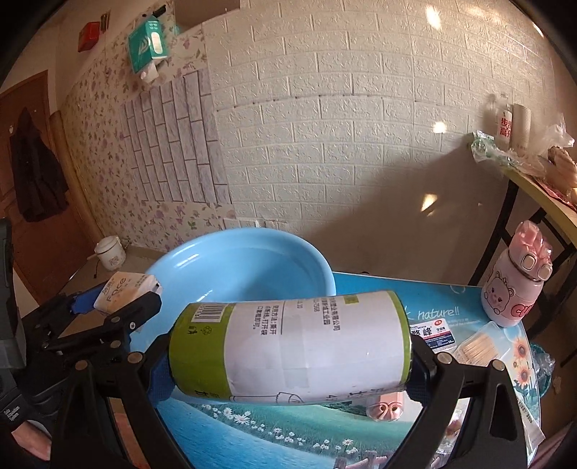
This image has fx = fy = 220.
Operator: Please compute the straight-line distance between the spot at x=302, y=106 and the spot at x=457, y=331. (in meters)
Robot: It comes to 0.70m.
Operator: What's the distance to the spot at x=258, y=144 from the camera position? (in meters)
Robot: Looks like 0.72m.
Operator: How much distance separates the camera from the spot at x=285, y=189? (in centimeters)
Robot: 80cm or so.
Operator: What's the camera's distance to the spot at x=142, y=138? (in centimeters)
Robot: Approximately 81cm.
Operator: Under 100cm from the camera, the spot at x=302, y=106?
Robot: Yes.
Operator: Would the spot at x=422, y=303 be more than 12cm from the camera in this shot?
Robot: Yes.
